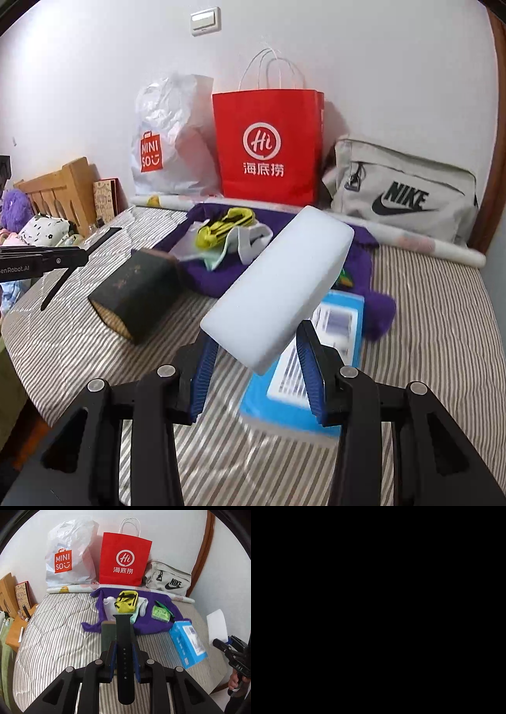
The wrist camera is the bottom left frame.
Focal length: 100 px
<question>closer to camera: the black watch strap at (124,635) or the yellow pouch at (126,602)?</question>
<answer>The black watch strap</answer>
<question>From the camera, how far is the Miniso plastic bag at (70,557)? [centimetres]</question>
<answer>27.5cm</answer>
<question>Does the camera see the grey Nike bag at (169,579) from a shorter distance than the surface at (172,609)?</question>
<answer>Nope</answer>
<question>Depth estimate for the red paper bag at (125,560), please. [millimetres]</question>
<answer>387mm</answer>
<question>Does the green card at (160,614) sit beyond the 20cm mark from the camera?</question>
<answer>Yep</answer>
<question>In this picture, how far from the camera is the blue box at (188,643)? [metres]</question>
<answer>0.233m</answer>
